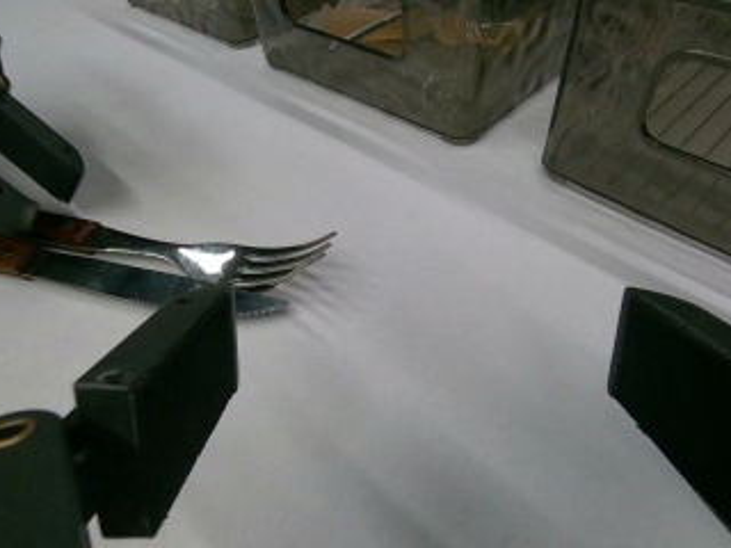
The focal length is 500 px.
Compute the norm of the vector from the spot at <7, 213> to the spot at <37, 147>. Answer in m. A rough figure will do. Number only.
0.04

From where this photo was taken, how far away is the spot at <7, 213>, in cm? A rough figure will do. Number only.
18

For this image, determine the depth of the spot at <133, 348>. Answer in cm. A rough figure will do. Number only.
7

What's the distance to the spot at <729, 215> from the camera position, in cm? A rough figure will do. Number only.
16

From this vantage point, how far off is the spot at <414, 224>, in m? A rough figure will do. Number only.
0.20

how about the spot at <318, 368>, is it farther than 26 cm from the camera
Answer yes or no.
no

